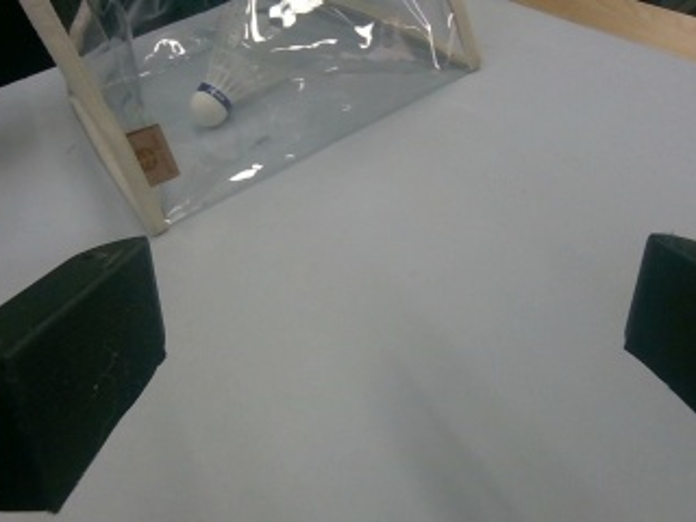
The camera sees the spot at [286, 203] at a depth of 0.274 m.
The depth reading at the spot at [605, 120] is 0.275 m.
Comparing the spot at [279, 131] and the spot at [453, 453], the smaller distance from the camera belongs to the spot at [453, 453].
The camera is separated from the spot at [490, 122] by 0.292 m.
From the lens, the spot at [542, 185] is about 0.250 m away.
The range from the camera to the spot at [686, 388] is 0.078 m.
